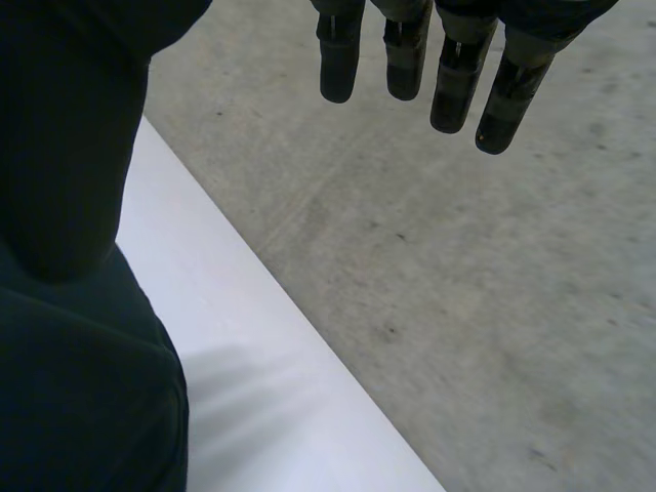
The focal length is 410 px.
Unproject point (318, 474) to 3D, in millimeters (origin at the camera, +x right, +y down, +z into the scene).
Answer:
(-5, 184, 319)

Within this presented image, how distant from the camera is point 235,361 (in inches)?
13.88

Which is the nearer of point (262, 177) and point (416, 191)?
point (416, 191)

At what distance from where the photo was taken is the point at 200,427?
0.27 metres

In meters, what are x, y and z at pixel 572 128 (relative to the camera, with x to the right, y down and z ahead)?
(0.279, -0.128, 0.450)

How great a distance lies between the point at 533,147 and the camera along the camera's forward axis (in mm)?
463

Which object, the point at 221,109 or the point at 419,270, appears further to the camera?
the point at 221,109

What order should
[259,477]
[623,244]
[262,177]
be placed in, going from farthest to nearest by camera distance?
[262,177]
[623,244]
[259,477]

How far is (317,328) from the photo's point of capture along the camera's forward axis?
1.792 feet

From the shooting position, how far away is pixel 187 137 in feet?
2.16

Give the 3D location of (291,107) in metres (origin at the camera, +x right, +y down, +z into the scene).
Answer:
(-0.048, -0.198, 0.589)

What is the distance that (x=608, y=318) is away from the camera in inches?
16.63

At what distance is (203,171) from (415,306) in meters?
0.39

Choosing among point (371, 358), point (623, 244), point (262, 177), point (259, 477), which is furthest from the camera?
point (262, 177)

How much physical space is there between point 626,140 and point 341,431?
0.43 metres

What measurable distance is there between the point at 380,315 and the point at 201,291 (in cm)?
23.0

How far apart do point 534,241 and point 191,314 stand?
14.77 inches

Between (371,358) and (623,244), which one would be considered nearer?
(623,244)

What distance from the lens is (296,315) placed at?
53.0 centimetres

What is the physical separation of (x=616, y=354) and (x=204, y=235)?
0.48 m

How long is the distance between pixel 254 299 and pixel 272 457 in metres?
0.20

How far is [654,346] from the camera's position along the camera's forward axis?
1.331ft

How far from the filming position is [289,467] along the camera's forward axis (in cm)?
30.1
